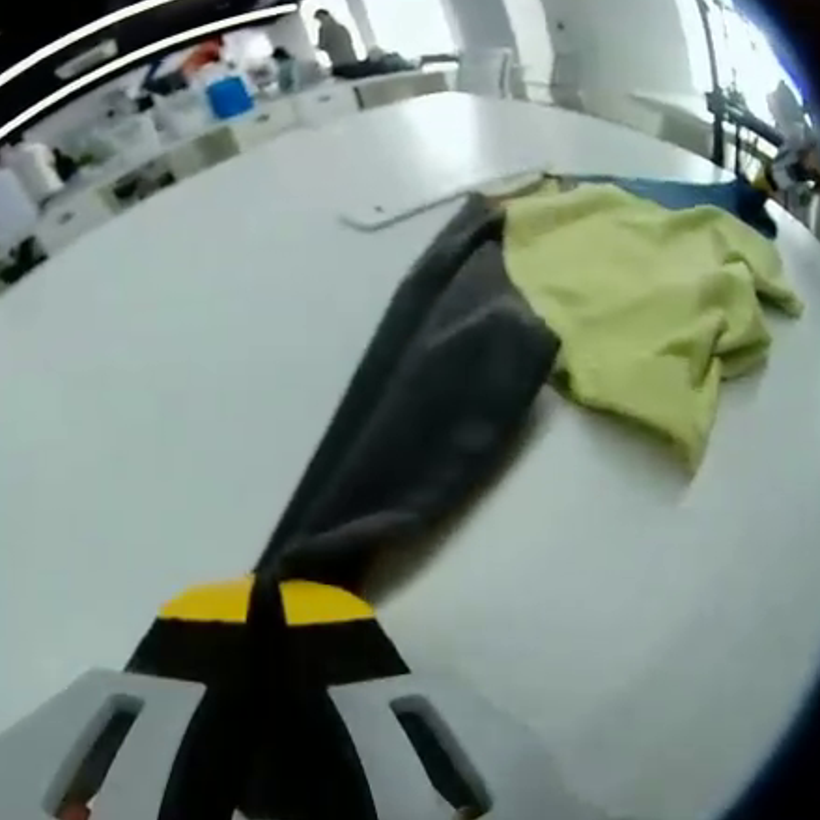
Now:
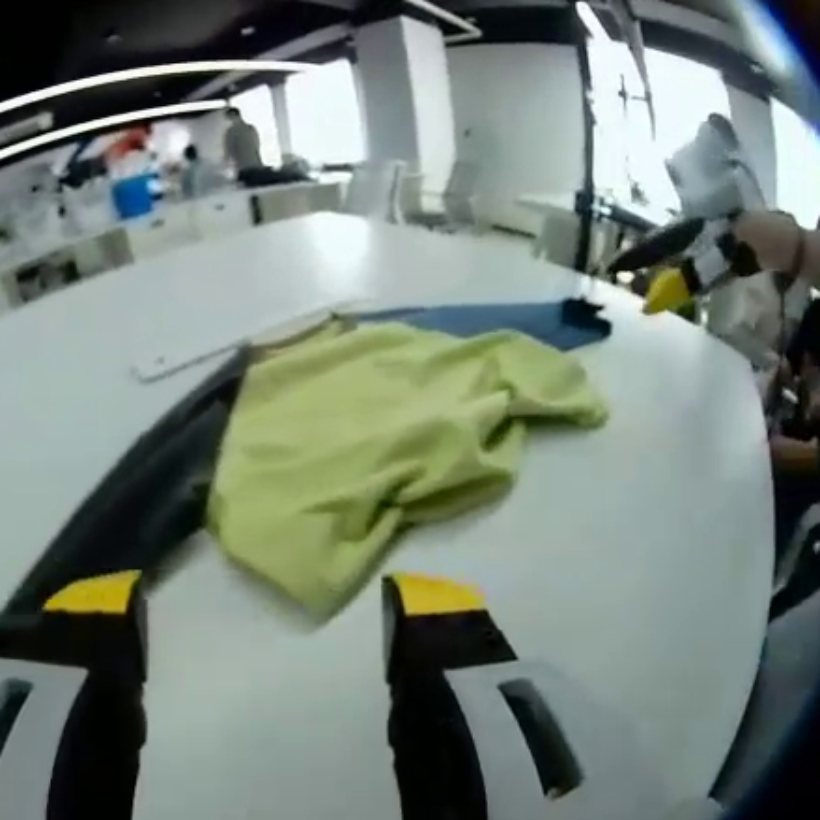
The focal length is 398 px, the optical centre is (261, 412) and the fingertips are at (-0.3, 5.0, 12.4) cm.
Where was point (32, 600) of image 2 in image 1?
[342, 504]
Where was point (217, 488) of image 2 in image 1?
[552, 327]
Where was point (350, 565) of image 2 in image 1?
[705, 413]
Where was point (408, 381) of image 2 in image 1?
[650, 243]
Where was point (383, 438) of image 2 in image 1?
[679, 288]
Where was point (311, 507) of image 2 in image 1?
[664, 348]
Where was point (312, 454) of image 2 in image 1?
[607, 303]
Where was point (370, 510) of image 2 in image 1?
[706, 356]
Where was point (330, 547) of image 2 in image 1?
[690, 393]
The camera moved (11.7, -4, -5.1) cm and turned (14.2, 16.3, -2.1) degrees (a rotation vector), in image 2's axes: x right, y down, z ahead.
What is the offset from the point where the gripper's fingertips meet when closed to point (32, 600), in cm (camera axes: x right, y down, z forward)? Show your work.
Same point in image 1: (342, 504)
Lens distortion: too large to triangulate
Estimated depth ≈ 17.9 cm
Right of the camera ≈ -12.9 cm
Down from the camera ≈ 10.6 cm
From the fingertips = (right, down, depth) - fingertips = (-12.9, 10.6, 17.9) - (-0.3, 5.0, 12.4) = (-12.6, 5.6, 5.5) cm
Between the fingers? no
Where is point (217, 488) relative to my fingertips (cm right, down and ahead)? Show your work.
Same point in image 1: (552, 327)
Lens distortion: too large to triangulate
Estimated depth ≈ 24.3 cm
Right of the camera = (x - centre x) × depth / focal length = (217 - 261) × 24.3 / 398 = -2.7 cm
Down from the camera = (y - centre y) × depth / focal length = (488 - 412) × 24.3 / 398 = 4.6 cm
From the fingertips = (right, down, depth) - fingertips = (-2.7, 4.6, 24.3) - (-0.3, 5.0, 12.4) = (-2.4, -0.4, 11.9) cm
Between the fingers? no
